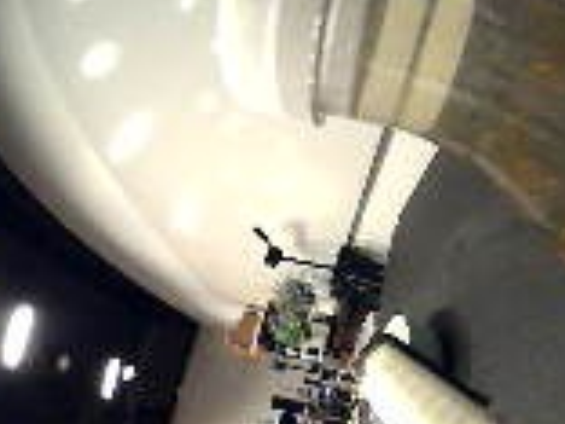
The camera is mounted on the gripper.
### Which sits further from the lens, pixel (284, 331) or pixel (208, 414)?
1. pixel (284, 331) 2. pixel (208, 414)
2

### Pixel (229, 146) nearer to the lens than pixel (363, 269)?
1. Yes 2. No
1

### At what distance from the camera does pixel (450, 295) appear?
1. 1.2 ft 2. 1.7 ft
1

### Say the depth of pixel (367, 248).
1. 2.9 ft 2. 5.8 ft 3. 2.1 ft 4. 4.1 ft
4

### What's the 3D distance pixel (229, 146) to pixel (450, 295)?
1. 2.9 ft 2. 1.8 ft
1

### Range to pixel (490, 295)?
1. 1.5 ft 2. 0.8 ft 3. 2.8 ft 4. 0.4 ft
2

